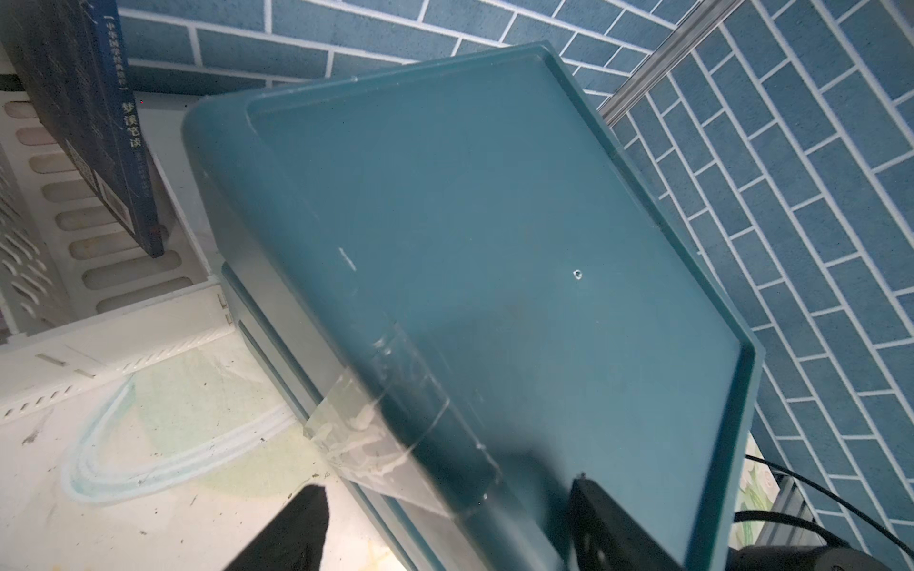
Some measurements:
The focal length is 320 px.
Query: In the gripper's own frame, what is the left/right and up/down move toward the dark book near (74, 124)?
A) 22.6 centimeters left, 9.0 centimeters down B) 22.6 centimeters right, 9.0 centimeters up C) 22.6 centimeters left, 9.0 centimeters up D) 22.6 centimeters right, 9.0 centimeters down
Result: C
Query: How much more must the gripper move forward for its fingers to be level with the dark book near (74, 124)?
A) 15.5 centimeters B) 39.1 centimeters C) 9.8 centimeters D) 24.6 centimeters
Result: A
